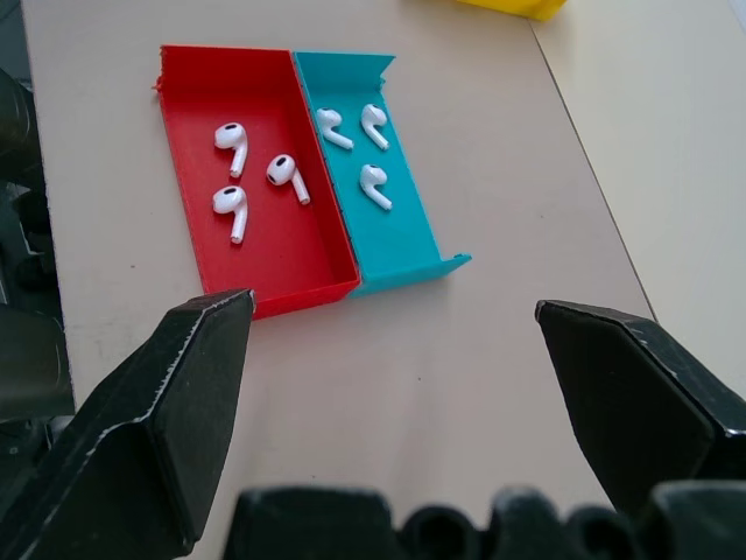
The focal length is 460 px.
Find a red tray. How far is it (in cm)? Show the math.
Pixel: (294, 256)
Opposite edges: (181, 190), (322, 156)
Apparent size = sqrt((322 - 181)^2 + (190 - 156)^2) = 145 px
Physical size: about 8.0 cm
Depth = focal length * physical size / apparent size = 460 * 8.0 / 145 = 25.4 cm
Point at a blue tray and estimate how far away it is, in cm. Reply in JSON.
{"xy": [394, 245], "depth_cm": 28.8}
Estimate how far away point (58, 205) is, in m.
0.226
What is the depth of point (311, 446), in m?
0.229
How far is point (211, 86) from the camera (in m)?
0.270
